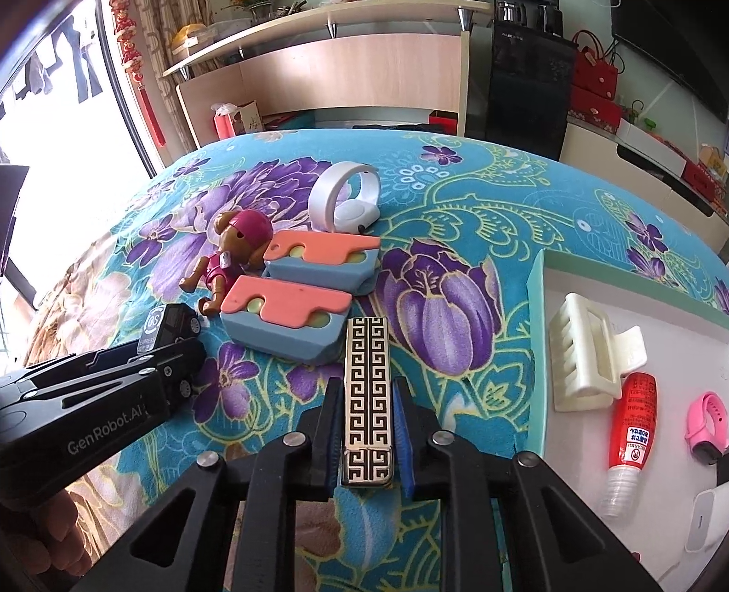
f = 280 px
Operator: Is the distance from the camera to the point at (446,142) greater than the distance to the point at (584,207)? (yes/no)
Robot: yes
Operator: Does the point at (545,187) appear deeper in the image than the point at (322,87)? (yes/no)
Robot: no
Operator: Length of the straight line joining the point at (545,187) and the point at (446,142)? Tell me briefly.
Robot: About 123 millimetres.
Operator: Camera-to-point at (393,255) range? Tell me briefly.
Robot: It's roughly 185 millimetres from the lens.
Operator: How much distance lies between the point at (442,261) and the point at (393,255), point to point? Tell me briefly.
Robot: Roughly 33 millimetres.
Operator: How far from the camera would you say the point at (442,261) is? Tell me briefly.
Robot: I'd estimate 179 millimetres.
Operator: The point at (428,108): more than 3000 millimetres from the lens or not? (yes/no)
Robot: no
Operator: Determine the distance from the point at (584,207) to the point at (428,108). Tell me briefly.
Robot: Approximately 1218 millimetres.
